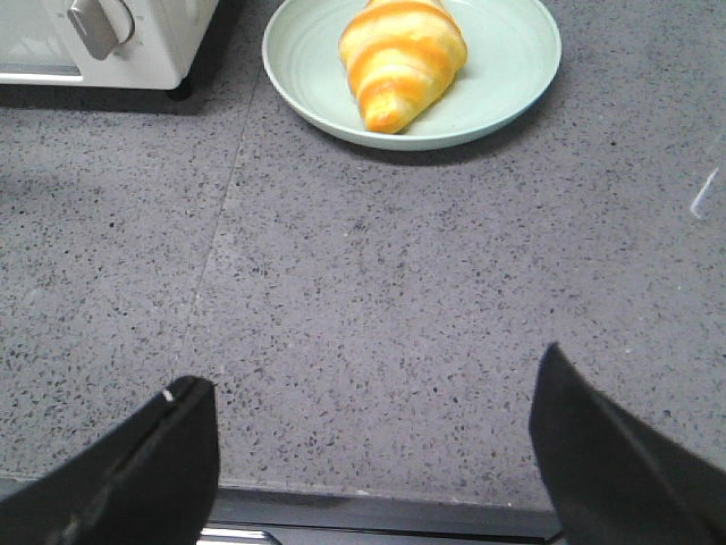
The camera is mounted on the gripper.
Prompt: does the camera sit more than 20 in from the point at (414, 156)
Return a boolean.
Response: False

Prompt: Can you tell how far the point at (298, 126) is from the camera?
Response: Looking through the camera, the point at (298, 126) is about 37.1 cm away.

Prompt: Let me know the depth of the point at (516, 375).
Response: The point at (516, 375) is at a depth of 26.6 cm.

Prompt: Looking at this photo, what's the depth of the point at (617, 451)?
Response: The point at (617, 451) appears at a camera distance of 8.1 cm.

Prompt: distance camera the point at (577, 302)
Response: From the viewpoint of this photo, the point at (577, 302) is 28.7 cm away.

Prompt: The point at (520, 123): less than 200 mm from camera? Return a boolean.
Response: False

